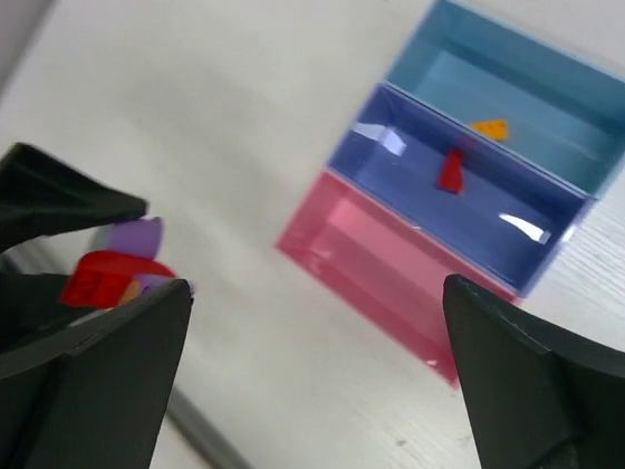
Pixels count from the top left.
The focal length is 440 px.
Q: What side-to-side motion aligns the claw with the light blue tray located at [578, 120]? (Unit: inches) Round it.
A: From here, 8 inches right.
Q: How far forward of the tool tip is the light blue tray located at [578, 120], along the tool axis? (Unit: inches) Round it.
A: It's 8 inches.
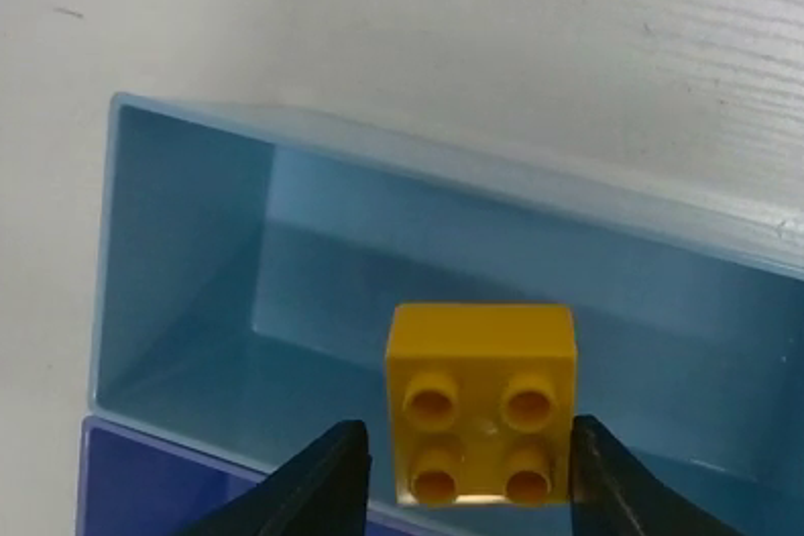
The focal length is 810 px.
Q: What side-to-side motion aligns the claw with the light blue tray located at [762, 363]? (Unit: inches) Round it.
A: From here, 3 inches right.
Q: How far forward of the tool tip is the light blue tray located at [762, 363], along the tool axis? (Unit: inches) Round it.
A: It's 2 inches.
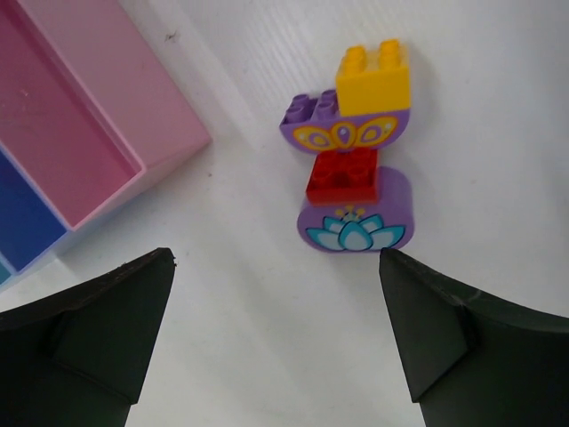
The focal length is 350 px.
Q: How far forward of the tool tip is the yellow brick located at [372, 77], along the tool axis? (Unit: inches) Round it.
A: It's 2 inches.
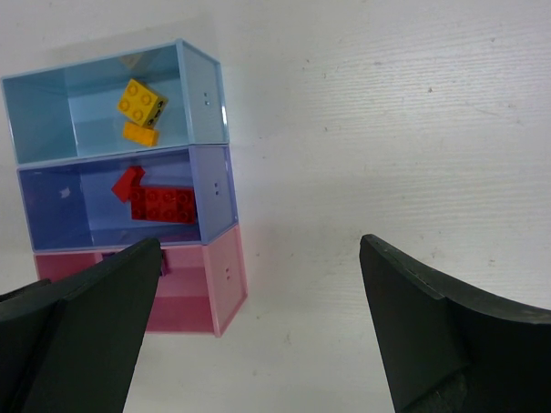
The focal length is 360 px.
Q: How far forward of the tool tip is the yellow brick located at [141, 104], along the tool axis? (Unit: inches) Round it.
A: It's 7 inches.
